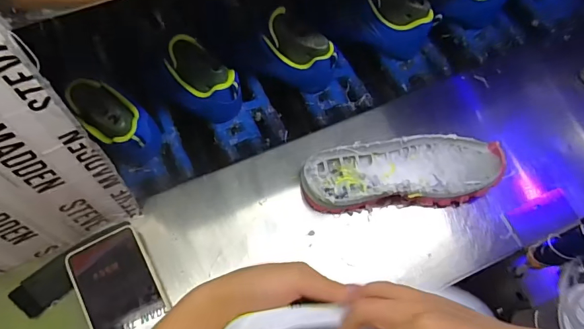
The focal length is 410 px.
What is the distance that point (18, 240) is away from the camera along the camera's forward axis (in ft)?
1.400

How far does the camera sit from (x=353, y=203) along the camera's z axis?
476mm

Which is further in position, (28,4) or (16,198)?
(28,4)

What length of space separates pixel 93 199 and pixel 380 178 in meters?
0.323

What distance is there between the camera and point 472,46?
65.8 centimetres

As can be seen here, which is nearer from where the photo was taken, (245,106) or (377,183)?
(377,183)

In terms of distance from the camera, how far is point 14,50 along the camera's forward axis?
0.892 feet

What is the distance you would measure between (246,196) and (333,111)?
0.640ft

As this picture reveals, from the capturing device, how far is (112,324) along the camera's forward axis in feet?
1.406

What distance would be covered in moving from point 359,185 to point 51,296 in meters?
0.370

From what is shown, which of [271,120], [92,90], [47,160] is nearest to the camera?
[47,160]

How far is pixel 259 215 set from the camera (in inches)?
19.41

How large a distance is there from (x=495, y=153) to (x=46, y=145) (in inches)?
19.03

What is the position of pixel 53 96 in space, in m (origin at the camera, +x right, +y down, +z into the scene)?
(-0.184, -0.052, 0.314)

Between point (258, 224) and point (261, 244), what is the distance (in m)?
0.025

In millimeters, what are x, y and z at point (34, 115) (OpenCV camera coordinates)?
(-200, -38, 316)

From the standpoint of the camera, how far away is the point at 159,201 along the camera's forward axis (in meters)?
0.500

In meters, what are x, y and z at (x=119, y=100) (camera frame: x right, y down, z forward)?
(-0.219, -0.081, 0.514)

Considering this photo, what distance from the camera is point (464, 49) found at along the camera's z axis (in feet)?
2.150

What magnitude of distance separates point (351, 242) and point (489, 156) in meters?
0.203

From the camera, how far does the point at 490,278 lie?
2.046ft

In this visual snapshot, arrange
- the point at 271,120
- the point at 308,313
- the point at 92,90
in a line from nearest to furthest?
the point at 308,313 < the point at 92,90 < the point at 271,120

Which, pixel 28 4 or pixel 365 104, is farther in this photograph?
pixel 365 104
